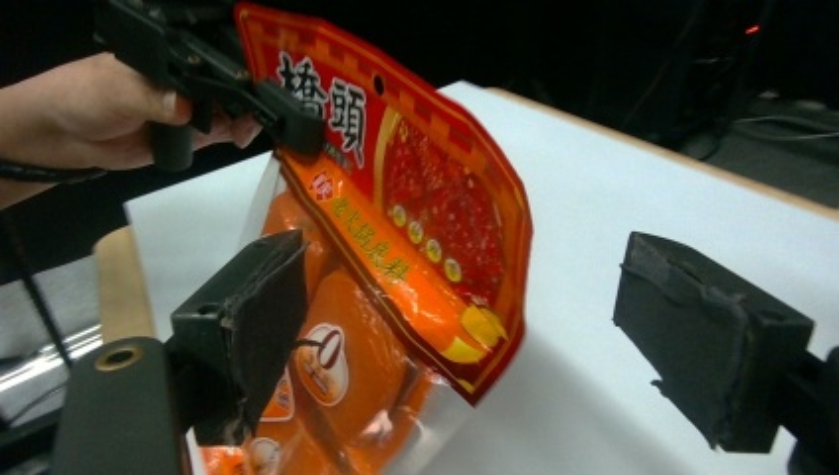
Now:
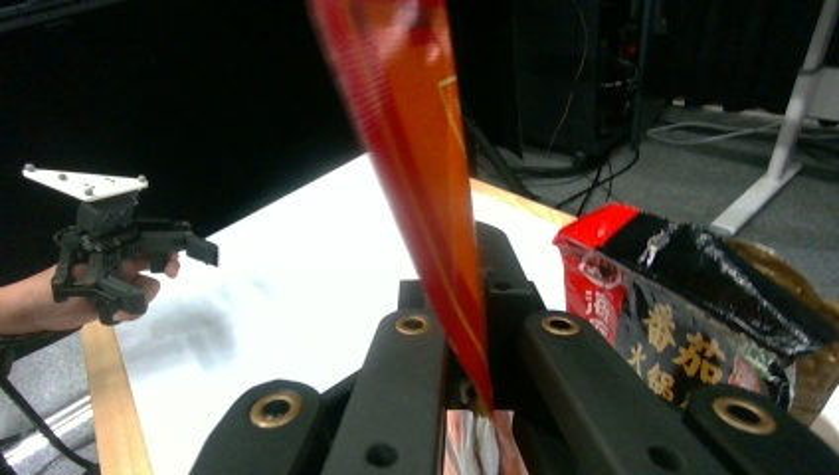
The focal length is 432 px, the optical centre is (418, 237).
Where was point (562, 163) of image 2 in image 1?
hidden
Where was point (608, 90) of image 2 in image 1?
[700, 67]
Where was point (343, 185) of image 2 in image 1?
hidden
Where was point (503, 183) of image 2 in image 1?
hidden
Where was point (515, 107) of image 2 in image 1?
[595, 73]
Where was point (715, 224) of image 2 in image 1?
hidden
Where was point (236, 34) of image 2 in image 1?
out of view
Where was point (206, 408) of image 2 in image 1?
hidden
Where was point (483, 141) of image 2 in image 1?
hidden
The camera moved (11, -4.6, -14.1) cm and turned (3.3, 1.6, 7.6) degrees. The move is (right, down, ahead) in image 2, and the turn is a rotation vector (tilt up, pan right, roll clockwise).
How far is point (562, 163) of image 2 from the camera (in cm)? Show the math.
Match in image 1: hidden, so can't triangulate
Depth by eye ≈ 181.6 cm
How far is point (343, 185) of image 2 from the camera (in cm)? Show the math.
Match in image 1: hidden, so can't triangulate
Depth by eye ≈ 75.1 cm
